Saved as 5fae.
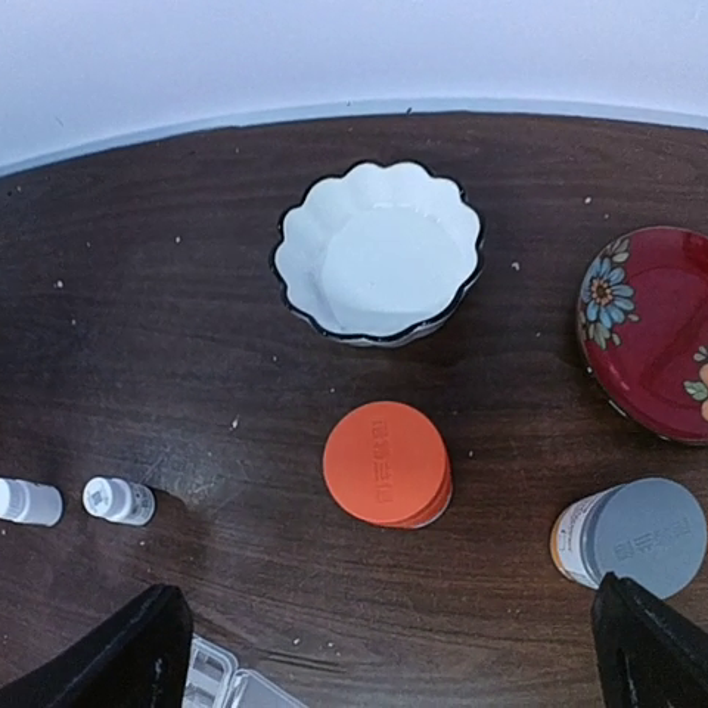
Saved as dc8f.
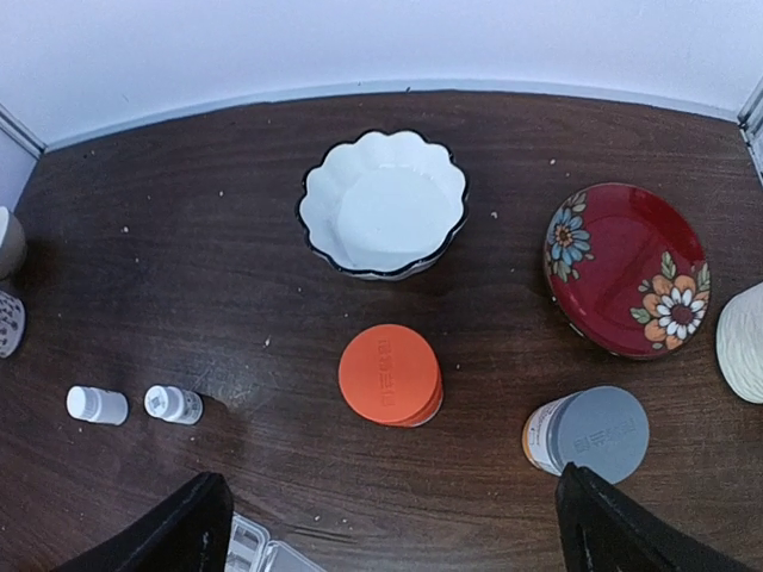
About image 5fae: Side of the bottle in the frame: left.
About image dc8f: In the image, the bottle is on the left.
